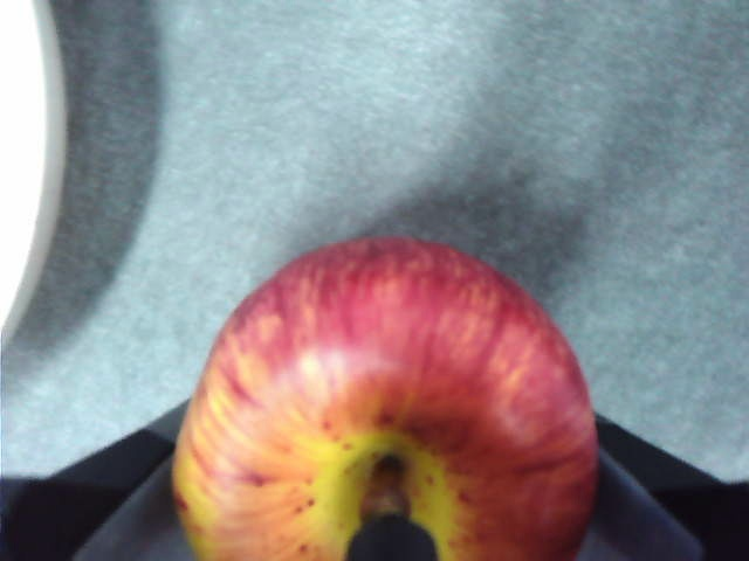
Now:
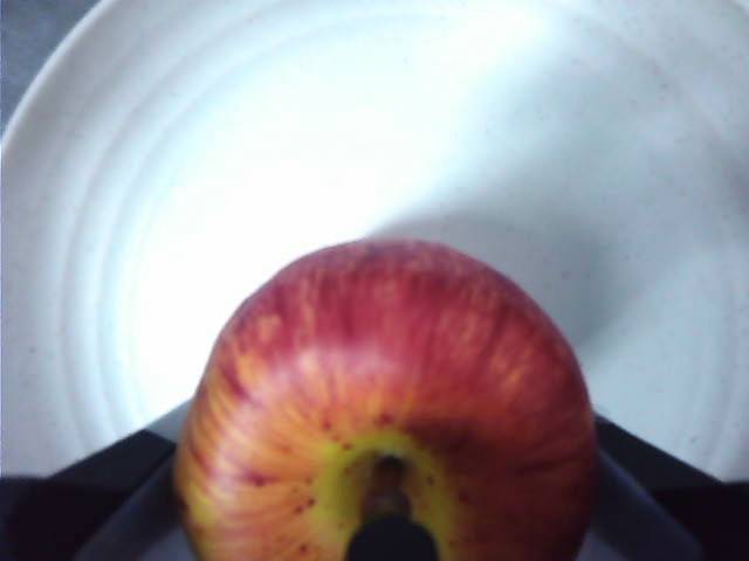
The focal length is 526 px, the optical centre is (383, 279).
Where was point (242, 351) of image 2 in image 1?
moved
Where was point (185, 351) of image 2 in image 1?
out of view
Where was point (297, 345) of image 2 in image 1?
moved
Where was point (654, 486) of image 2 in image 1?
on the gripper
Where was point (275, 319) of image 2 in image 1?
moved
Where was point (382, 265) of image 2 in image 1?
moved
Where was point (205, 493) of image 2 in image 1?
moved
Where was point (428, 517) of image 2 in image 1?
moved
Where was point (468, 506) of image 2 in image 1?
moved
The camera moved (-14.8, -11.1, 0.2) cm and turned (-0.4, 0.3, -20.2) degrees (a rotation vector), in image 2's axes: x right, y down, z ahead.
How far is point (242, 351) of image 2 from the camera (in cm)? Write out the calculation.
Same point in image 1: it moved, so can't triangulate
Estimated depth ≈ 7.7 cm
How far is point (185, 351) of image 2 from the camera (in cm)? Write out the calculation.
Same point in image 1: out of view, so can't triangulate
Estimated depth ≈ 13.4 cm
